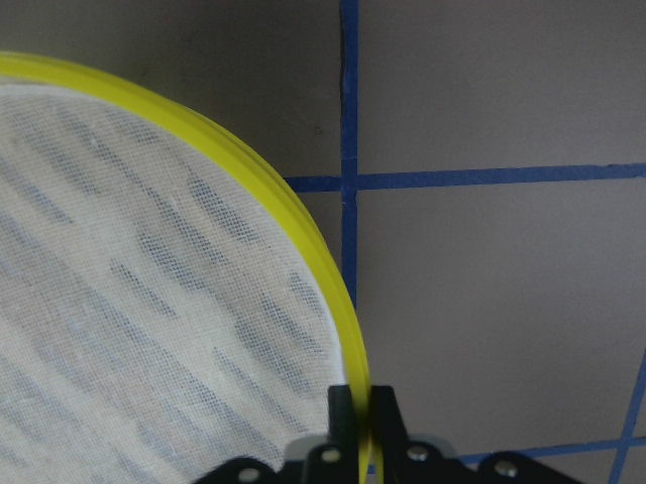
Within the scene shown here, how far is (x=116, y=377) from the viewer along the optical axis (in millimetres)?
198

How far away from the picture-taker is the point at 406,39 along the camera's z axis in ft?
0.862

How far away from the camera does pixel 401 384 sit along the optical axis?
35.0 cm

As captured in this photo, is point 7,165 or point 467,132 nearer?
point 7,165

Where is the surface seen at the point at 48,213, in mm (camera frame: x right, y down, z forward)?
(-107, -11, 181)

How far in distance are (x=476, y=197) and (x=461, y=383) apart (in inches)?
5.75

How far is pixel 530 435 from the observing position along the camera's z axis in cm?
37.9

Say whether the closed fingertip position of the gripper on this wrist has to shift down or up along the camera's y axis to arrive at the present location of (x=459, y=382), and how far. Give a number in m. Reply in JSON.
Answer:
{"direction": "down", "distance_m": 0.048}

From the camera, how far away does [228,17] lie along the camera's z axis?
251mm

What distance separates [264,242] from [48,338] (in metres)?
0.108

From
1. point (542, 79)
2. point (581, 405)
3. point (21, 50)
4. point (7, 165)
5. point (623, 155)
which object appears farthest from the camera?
point (581, 405)

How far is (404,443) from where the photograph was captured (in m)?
0.118

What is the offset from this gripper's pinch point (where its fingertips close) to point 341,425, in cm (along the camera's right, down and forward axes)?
(-0.7, -0.7, -3.0)

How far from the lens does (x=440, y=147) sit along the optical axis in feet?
0.941

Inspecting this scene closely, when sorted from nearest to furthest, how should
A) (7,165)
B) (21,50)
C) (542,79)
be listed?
(7,165) < (21,50) < (542,79)

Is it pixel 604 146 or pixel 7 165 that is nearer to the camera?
pixel 7 165

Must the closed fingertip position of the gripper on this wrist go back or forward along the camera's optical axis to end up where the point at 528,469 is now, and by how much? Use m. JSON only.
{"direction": "back", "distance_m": 0.057}

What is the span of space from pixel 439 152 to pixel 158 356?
0.196m

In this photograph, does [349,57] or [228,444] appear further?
[349,57]

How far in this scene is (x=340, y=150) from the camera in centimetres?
28.2

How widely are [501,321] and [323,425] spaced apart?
7.87 inches

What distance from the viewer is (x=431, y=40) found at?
26.4 cm

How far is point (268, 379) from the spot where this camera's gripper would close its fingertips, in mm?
42

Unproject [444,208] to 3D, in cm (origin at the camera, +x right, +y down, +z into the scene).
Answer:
(7.7, -2.2, 30.1)

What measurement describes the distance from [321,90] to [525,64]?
4.73 inches

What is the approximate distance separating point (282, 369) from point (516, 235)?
0.662 feet

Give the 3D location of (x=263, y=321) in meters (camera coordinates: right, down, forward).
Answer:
(-0.023, 0.030, 0.180)
